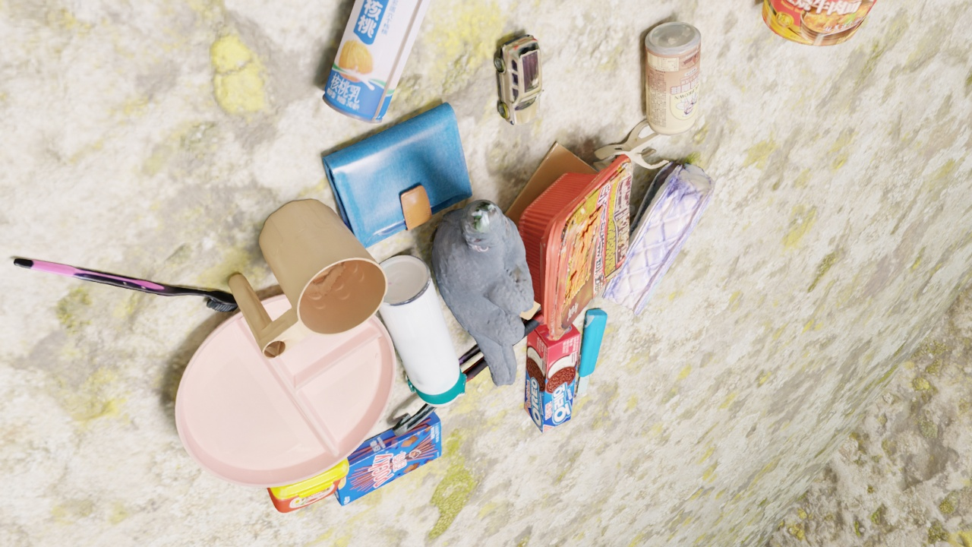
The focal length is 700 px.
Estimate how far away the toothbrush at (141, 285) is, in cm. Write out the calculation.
Edges: (16, 265), (236, 302)
Real span across the line of sight ≈ 19.0 cm
Span in the image = √((236 - 16)² + (302 - 265)²) = 223 px
Depth = focal length × real span / span in the image = 700 × 19.0 / 223 = 59.6 cm
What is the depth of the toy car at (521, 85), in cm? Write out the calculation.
Edges: (515, 37), (521, 124)
Real span across the line of sight ≈ 8.5 cm
Span in the image = √((521 - 515)² + (124 - 37)²) = 87 px
Depth = focal length × real span / span in the image = 700 × 8.5 / 87 = 68.4 cm
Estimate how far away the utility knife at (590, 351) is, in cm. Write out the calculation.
Edges: (597, 308), (581, 394)
Real span across the line of sight ≈ 13.8 cm
Span in the image = √((597 - 581)² + (394 - 308)²) = 87 px
Depth = focal length × real span / span in the image = 700 × 13.8 / 87 = 111.0 cm
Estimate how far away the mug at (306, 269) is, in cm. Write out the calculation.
Edges: (238, 309), (362, 244)
Real span across the line of sight ≈ 12.5 cm
Span in the image = √((362 - 238)² + (309 - 244)²) = 140 px
Depth = focal length × real span / span in the image = 700 × 12.5 / 140 = 62.5 cm
